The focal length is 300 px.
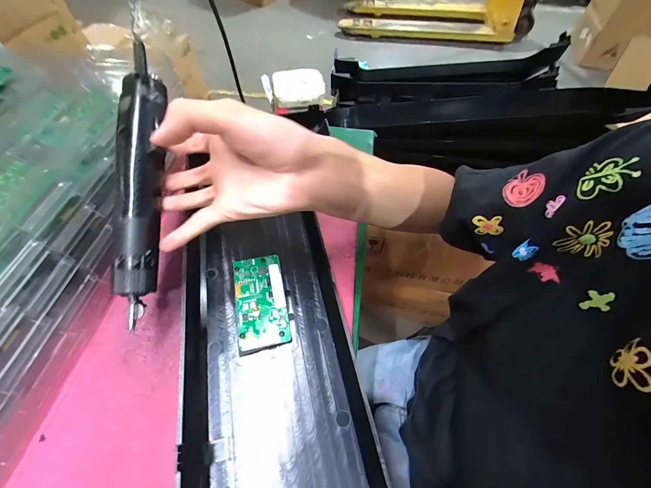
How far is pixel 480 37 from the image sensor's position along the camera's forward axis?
204.1 centimetres

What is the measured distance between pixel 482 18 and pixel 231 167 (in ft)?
7.806

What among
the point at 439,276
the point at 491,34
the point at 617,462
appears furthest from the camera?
the point at 491,34

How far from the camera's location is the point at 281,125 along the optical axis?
0.625 ft

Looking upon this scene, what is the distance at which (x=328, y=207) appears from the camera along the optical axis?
228 millimetres

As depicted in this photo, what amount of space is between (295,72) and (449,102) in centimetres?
110.7

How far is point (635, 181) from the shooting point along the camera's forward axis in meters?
0.195

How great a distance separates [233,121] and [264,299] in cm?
17.3

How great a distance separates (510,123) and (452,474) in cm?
50.4

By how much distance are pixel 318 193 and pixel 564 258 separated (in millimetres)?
219

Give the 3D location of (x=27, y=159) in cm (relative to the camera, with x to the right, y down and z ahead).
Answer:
(-28.0, -8.0, 28.0)

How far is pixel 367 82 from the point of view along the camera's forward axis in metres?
0.678

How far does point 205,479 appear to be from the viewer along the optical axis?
22.6 centimetres

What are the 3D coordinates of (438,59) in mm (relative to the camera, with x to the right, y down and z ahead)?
(818, -1336, 2147)

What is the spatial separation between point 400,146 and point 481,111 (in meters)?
0.187

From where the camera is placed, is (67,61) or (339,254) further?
(67,61)

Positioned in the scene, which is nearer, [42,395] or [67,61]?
[42,395]

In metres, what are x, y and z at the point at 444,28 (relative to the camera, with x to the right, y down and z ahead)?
(0.819, -1.479, 2.040)

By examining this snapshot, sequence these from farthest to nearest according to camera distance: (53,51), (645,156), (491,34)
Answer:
(491,34)
(53,51)
(645,156)

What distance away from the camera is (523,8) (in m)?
1.643

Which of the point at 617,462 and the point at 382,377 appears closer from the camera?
the point at 617,462

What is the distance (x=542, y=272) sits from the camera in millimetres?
278

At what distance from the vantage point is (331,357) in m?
0.274
